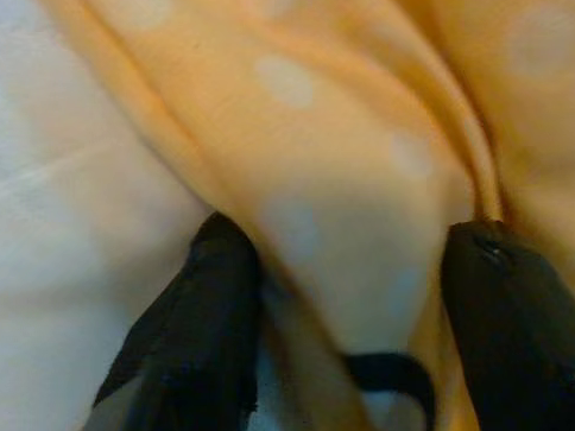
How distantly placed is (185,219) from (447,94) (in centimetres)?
5.2

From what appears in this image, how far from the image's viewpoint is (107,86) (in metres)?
0.085

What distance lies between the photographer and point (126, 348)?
2.69 inches

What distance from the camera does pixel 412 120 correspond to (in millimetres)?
81

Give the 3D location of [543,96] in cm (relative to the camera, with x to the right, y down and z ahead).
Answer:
(4.2, -1.9, 7.6)

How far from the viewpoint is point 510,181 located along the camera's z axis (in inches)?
3.50

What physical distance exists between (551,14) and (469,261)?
0.041 meters

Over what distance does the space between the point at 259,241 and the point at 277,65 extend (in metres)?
0.029

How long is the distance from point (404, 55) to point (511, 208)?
0.036 meters

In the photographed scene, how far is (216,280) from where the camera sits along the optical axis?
0.245 feet

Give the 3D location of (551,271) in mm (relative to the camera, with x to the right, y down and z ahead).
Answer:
(41, 9, 73)

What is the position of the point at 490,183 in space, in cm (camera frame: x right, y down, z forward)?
(3.8, -0.6, 8.9)

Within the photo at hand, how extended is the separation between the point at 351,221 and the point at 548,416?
0.124 feet

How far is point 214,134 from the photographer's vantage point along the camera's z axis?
77mm

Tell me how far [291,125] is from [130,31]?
3.1 centimetres

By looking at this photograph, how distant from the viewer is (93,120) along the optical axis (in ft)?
0.285

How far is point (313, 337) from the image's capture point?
8.6 cm

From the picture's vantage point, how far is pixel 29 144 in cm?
8.6
